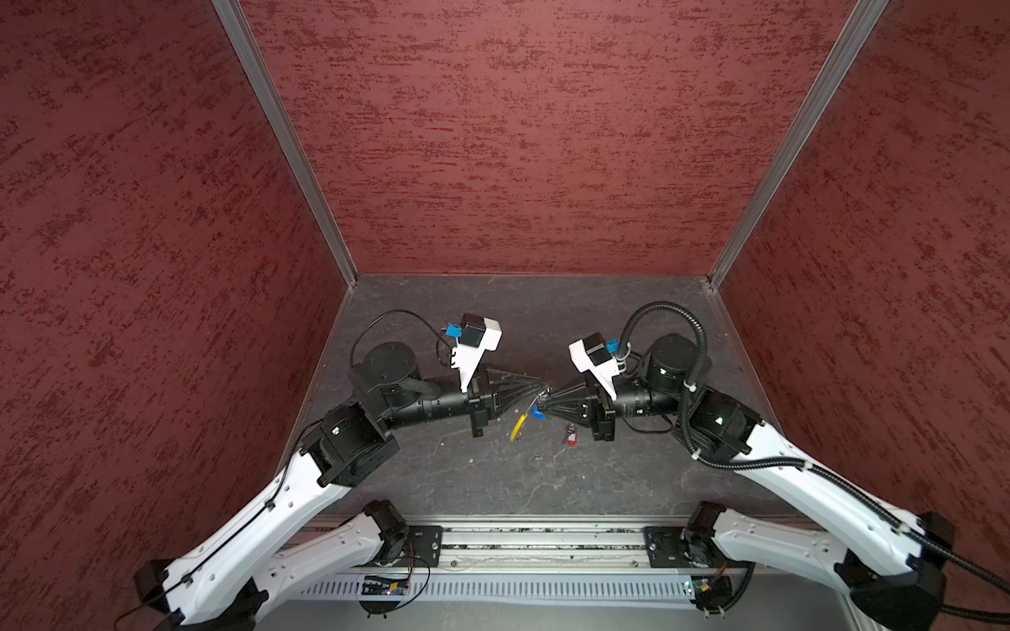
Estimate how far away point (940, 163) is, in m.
0.612
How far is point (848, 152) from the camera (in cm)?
78.4
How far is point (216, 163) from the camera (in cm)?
70.9
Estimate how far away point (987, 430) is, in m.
0.548
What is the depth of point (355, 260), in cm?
123.3
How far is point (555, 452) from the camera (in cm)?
88.0
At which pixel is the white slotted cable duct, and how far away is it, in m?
(423, 589), 0.698 m
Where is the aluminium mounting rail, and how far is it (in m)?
(467, 548), 0.767 m
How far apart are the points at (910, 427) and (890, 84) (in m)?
0.614
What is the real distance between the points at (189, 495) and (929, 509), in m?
1.048
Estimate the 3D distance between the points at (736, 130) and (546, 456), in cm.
89.2
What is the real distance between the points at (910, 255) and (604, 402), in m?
0.613
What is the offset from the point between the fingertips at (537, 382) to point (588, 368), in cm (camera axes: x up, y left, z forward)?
2.3, -6.5, -2.7
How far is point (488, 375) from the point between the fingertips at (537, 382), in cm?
7.6
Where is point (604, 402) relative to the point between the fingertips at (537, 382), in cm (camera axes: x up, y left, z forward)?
-2.7, -9.0, -0.7
